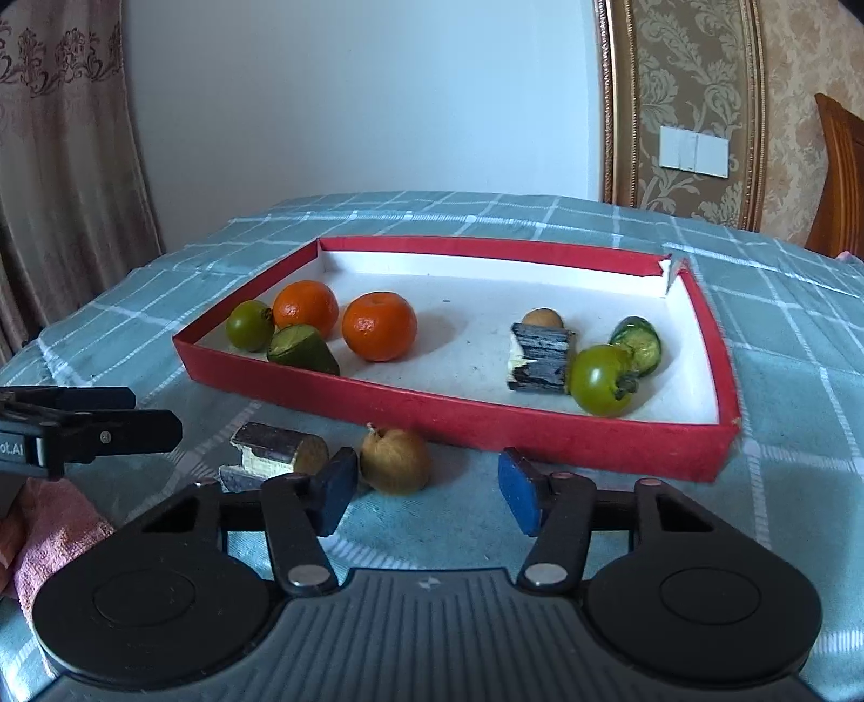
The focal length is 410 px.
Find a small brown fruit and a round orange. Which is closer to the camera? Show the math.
Small brown fruit: pixel (394, 457), depth ≈ 15.2 cm
Round orange: pixel (379, 325), depth ≈ 22.3 cm
Compare the depths: 15.2 < 22.3
Closer to the camera: small brown fruit
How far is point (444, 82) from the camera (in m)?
0.717
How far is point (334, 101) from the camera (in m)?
0.772
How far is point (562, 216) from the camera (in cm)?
48.2
